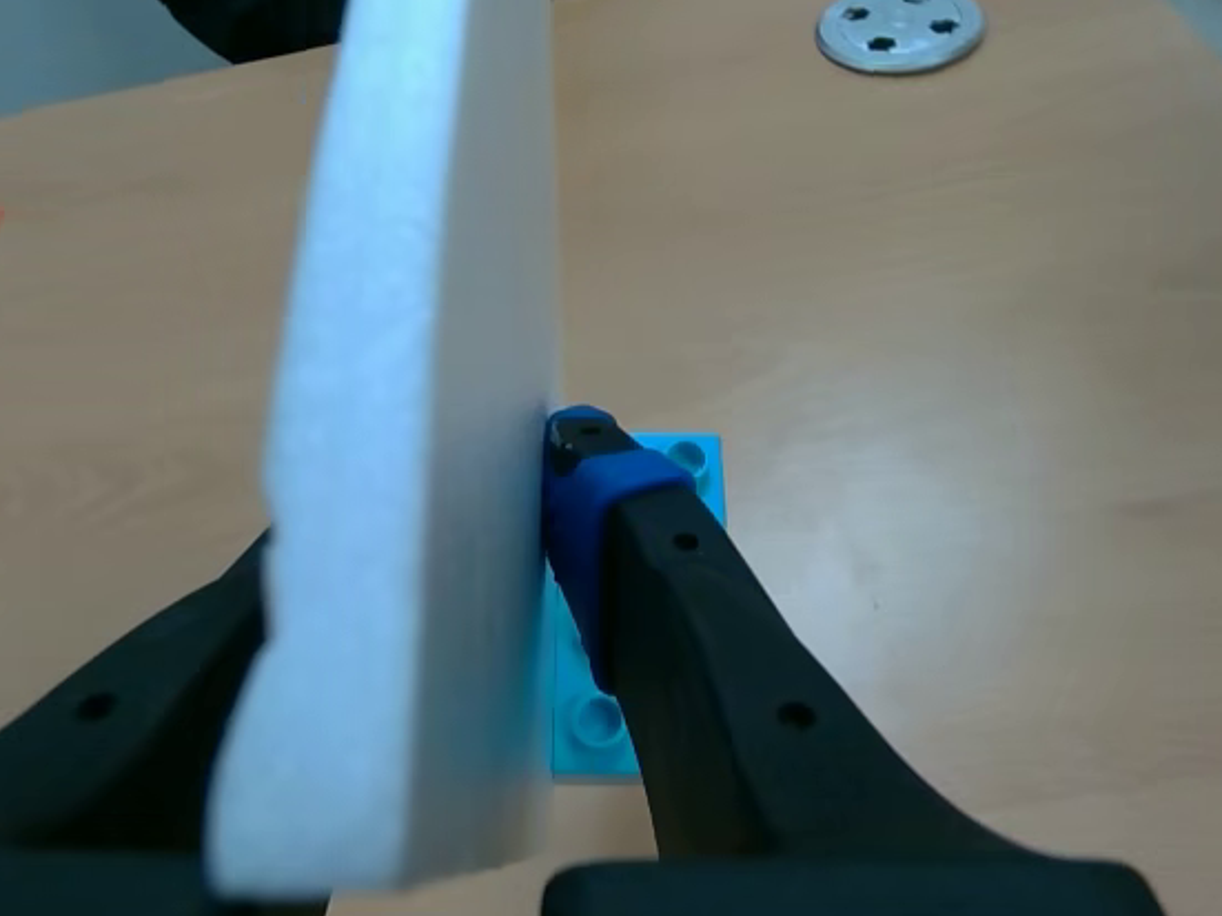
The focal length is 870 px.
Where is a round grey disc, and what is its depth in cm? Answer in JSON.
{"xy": [903, 25], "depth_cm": 40.6}
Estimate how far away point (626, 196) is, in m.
0.385
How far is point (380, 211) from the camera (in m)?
0.064
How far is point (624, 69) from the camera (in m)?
0.440
